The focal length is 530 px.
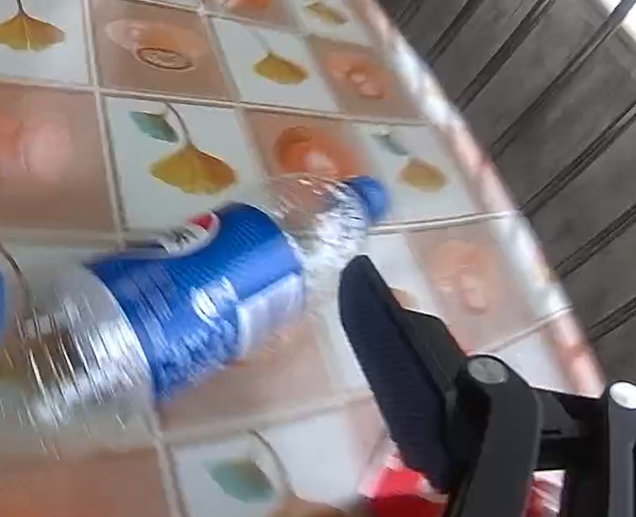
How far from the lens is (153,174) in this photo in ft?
0.909

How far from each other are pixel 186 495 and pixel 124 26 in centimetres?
29.7

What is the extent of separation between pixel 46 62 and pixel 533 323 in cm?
39.1

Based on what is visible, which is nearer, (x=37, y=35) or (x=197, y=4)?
(x=37, y=35)

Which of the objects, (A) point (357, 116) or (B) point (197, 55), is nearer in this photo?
(B) point (197, 55)

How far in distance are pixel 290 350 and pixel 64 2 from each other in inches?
10.72

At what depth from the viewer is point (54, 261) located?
22.1 cm

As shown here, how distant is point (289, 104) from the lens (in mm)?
375

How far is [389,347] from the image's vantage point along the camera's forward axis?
96 millimetres

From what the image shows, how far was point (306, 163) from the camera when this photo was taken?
1.152ft

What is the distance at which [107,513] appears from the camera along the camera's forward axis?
0.184 m

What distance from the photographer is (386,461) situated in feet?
0.883

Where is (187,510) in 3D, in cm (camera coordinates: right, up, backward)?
(-4.6, -10.8, -20.3)

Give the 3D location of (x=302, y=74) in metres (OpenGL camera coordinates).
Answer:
(-0.009, 0.145, -0.407)

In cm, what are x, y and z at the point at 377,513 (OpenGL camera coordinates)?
(3.7, -12.8, -24.7)

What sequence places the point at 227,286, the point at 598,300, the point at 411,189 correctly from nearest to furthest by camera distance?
the point at 227,286 → the point at 411,189 → the point at 598,300

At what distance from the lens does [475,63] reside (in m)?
1.171

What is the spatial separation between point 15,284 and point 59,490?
0.302 ft

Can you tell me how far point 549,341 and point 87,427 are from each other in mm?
337

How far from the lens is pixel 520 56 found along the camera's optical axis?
1.077m

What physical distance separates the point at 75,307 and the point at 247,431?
0.362ft

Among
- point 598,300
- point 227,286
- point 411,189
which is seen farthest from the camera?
point 598,300

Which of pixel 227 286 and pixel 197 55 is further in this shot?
pixel 197 55
